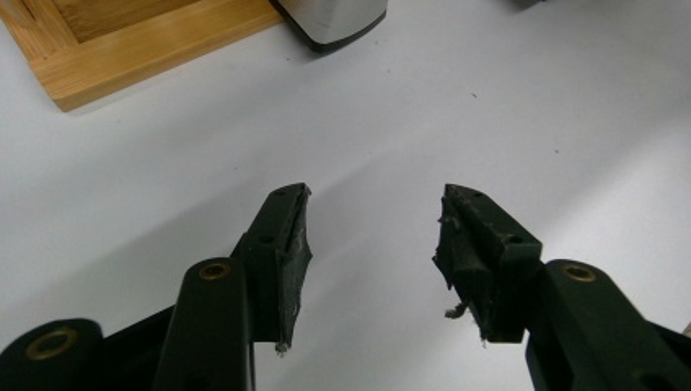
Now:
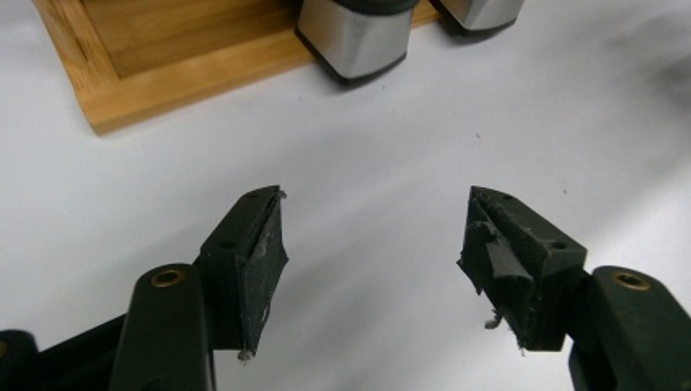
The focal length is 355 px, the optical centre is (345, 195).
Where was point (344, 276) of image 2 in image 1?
[346, 250]
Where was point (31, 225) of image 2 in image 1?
[5, 218]
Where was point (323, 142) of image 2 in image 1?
[316, 109]
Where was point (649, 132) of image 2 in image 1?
[638, 86]
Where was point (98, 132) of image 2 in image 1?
[64, 107]
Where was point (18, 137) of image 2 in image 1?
out of view
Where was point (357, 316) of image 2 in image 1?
[360, 289]
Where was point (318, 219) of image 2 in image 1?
[316, 193]
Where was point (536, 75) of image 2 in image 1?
[533, 25]
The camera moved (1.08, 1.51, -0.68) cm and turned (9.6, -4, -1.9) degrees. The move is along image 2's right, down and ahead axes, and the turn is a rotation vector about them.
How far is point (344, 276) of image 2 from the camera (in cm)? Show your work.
Match in image 1: (346, 250)
Lens distortion: small
Corrected for the turn = (346, 250) rotated by (-9.6, 4, 1.9) degrees = (369, 314)
Disparity in y = 314 - 276 = 38 px
Pixels from centre = 314 - 195 = 119 px
Depth = (focal length × move down - pixels from centre × move ahead) / disparity = (355 × 1.51 - 119 × (-0.68)) / 38 = (536.05 - (-80.92)) / 38 = 616.97 / 38 = 16.2 cm
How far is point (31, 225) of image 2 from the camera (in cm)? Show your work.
Match in image 1: (5, 218)
Lens distortion: small
Corrected for the turn = (5, 218) rotated by (-9.6, 4, 1.9) degrees = (42, 265)
Disparity in y = 265 - 225 = 40 px
Pixels from centre = 265 - 195 = 70 px
Depth = (focal length × move down - pixels from centre × move ahead) / disparity = (355 × 1.51 - 70 × (-0.68)) / 40 = (536.05 - (-47.6)) / 40 = 583.65 / 40 = 14.6 cm
